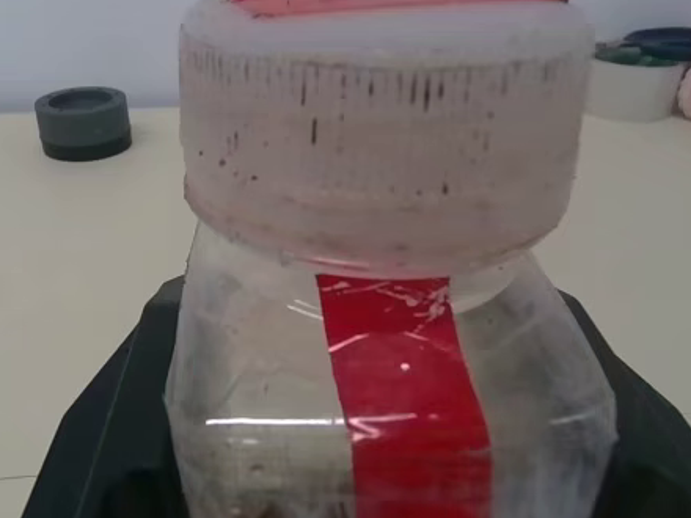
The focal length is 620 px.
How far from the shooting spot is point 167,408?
2.49 inches

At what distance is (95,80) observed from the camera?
460 mm

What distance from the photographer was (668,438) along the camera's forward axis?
0.230 feet

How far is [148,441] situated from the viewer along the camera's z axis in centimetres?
6.1

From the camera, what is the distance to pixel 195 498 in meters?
0.062

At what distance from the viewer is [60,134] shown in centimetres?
38.8

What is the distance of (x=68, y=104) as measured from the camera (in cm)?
41.7

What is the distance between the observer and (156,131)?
1.475ft

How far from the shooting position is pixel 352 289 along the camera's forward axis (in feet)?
0.211
